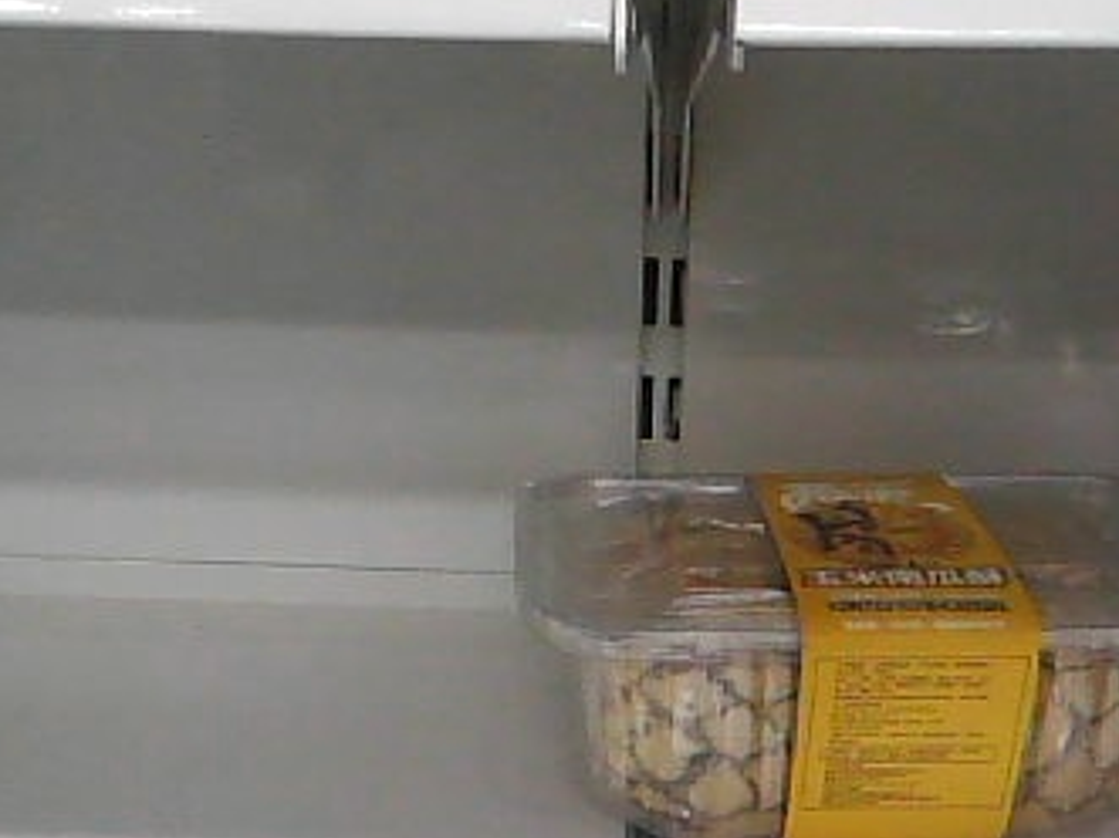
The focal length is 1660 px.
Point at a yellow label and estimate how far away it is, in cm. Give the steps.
Position in the image: (911, 596)
Edge pixels: (801, 667), (1040, 647)
Span in the image = sqrt((1040 - 801)^2 + (667 - 647)^2) = 240 px
Actual span ≈ 7.3 cm
Depth = focal length * actual span / span in the image = 1660 * 7.3 / 240 = 50.5 cm
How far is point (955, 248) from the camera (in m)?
0.666
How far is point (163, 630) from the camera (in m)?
0.707
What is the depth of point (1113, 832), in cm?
56.1
